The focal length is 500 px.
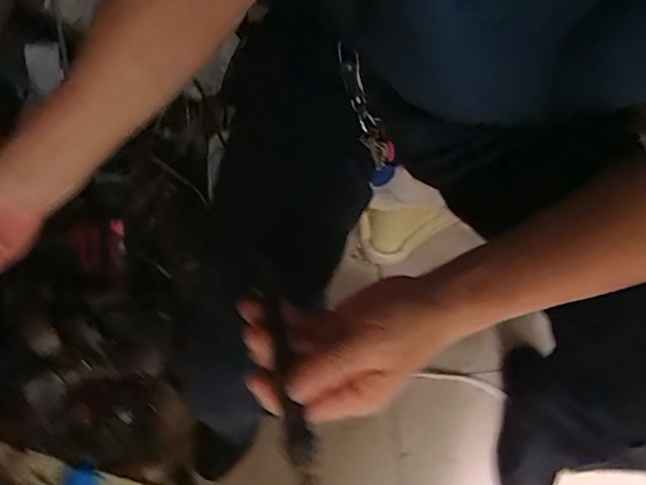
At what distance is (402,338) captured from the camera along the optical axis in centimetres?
33.3

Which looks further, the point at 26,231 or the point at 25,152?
the point at 26,231

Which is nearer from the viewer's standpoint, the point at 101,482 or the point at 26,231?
the point at 101,482

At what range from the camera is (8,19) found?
762mm

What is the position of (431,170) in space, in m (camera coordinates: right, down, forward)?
(0.121, -0.081, 0.559)

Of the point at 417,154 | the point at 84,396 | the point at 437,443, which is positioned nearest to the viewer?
the point at 417,154

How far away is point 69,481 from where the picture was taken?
41.1cm

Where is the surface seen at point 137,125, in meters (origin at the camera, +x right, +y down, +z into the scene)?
(-0.168, -0.106, 0.453)

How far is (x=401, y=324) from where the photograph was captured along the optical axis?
33.7cm

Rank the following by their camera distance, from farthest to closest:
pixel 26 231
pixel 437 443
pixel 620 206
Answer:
pixel 437 443
pixel 26 231
pixel 620 206

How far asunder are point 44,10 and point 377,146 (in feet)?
2.147

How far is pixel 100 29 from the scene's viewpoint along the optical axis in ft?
1.389

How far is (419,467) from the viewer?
872mm

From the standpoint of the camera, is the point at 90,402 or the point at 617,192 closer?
the point at 617,192

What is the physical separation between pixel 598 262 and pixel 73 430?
749 mm

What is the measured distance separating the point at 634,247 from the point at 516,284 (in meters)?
0.090

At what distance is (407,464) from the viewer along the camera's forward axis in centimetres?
87.5

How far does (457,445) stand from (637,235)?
64.1 centimetres

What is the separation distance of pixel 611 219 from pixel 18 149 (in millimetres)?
475

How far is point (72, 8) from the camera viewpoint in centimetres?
82.6

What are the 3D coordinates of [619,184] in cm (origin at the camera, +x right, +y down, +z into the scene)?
(22.3, -4.4, 37.7)

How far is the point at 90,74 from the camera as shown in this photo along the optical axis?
1.388 feet

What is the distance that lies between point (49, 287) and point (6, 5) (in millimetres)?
430
